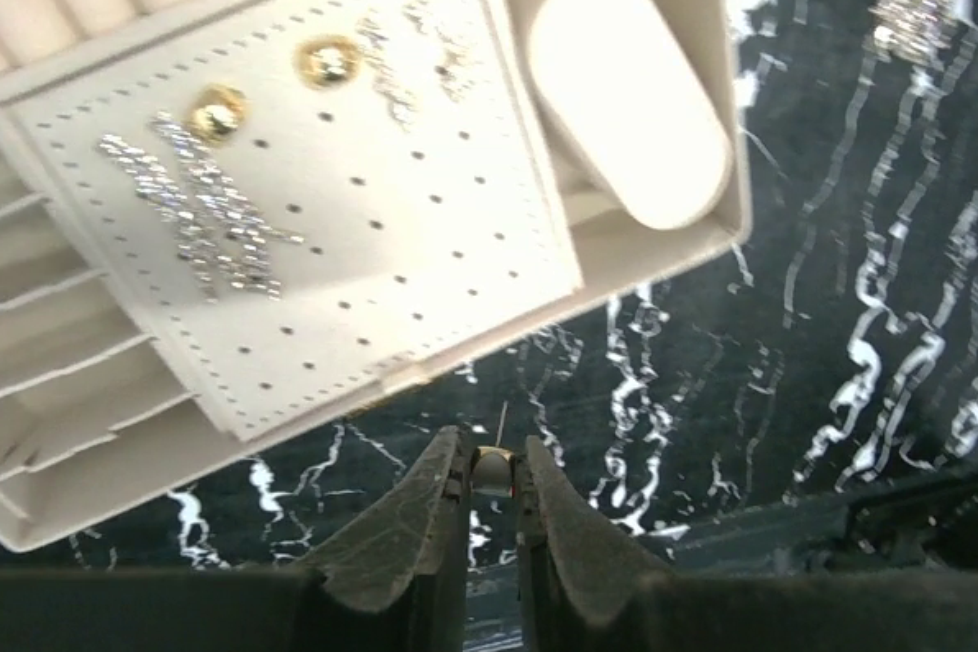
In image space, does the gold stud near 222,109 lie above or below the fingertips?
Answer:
above
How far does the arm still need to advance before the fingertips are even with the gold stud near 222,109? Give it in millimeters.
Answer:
59
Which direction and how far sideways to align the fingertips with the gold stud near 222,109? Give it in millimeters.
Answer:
59 left
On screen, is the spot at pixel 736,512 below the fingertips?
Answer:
yes
